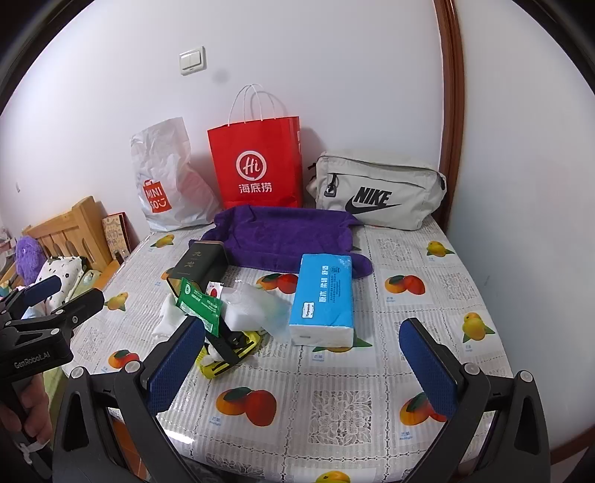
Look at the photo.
Of the white Miniso plastic bag near (176, 198) and the blue tissue pack, the narrower object in reality is the blue tissue pack.
toward the grey Nike pouch, the camera-relative depth direction for the blue tissue pack: farther
To place the blue tissue pack at the white Miniso plastic bag near (176, 198), the robot would have to move it horizontally to the left in the image.
Against the fruit-print cloth near (337, 405), in depth from the camera, the grey Nike pouch is farther.
The photo shows the white Miniso plastic bag near (176, 198), relative to the grey Nike pouch, on the left.
The purple cloth bag near (271, 239) is the target; the vertical direction the blue tissue pack needs to travel in the image is up.
Carrying the fruit-print cloth near (337, 405) to the white Miniso plastic bag near (176, 198) means a horizontal move to the left in the frame.
